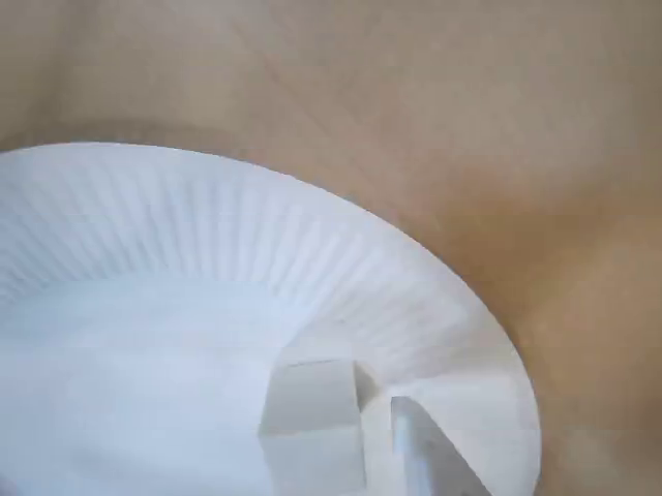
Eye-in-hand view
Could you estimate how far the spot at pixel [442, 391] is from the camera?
143 millimetres from the camera.
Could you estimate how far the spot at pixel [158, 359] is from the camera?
126 millimetres from the camera.
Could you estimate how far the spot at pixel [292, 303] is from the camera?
124 millimetres from the camera.
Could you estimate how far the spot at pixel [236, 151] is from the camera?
107 millimetres from the camera.
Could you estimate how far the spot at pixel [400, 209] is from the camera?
115 millimetres from the camera.
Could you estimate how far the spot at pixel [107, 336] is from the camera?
122 millimetres from the camera.
